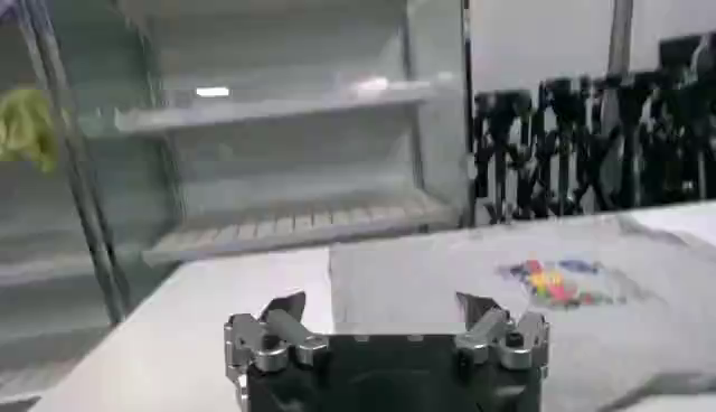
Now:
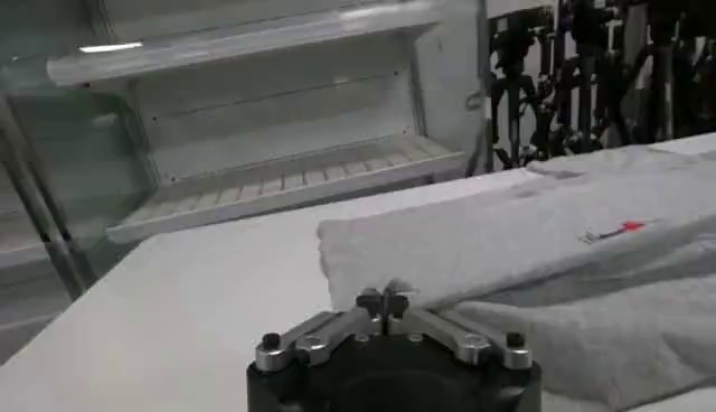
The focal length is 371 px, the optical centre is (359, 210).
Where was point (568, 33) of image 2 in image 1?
[549, 108]
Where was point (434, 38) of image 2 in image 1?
[432, 109]
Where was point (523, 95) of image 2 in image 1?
[508, 159]
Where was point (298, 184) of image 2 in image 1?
[307, 224]
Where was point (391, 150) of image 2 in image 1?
[390, 199]
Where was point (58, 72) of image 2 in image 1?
[122, 122]
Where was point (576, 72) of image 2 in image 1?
[557, 141]
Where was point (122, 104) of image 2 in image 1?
[163, 145]
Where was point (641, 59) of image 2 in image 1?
[614, 134]
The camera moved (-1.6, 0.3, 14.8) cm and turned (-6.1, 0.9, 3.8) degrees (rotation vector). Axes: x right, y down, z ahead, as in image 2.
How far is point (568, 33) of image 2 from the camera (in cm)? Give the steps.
Match in image 1: (549, 108)
Lens distortion: small
With the camera's turn undone = (549, 108) rotated by (6.1, -0.9, -3.8) degrees = (540, 52)
Disparity in x = 540 − 568 = -28 px
Pixels from centre = 540 − 359 = 181 px
Depth = (focal length × move right − pixels from centre × move ahead) / disparity = (371 × (-1.6) − 181 × 14.8) / (-28) = (-593.6 − 2678.8) / (-28) = -3272.4 / (-28) = 116.9 cm
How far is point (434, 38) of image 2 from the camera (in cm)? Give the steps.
Match in image 1: (432, 109)
Lens distortion: small
With the camera's turn undone = (432, 109) rotated by (6.1, -0.9, -3.8) degrees = (420, 61)
Disparity in y = 61 − 38 = 23 px
Pixels from centre = 61 − 210 = -149 px
Depth = (focal length × move down − pixels from centre × move ahead) / disparity = (371 × 0.3 − (-149) × 14.8) / 23 = (111.3 − (-2205.2)) / 23 = 2316.5 / 23 = 100.7 cm
